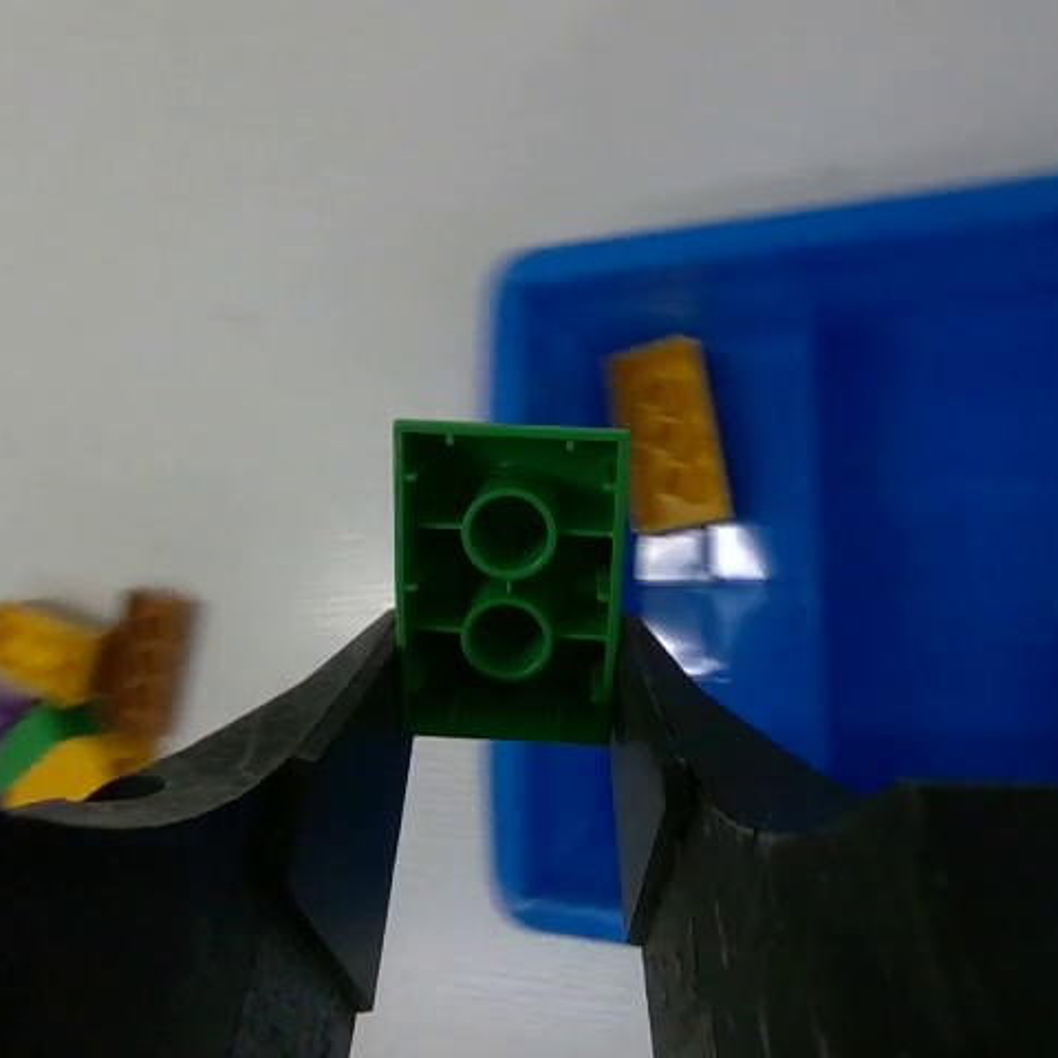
Operator: Compare the depth of the green brick located at x=512, y=512 and the yellow lego located at x=660, y=391. Which is farther? Format: JSON
Robot: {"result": "yellow lego"}
Operator: From this photo, how wide is the green brick located at x=512, y=512 in inches? Format: JSON
Robot: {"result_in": 1.2}
Operator: The blue tray located at x=968, y=571 from the yellow lego located at x=660, y=391, distance in inches? Format: JSON
Robot: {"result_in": 4.8}
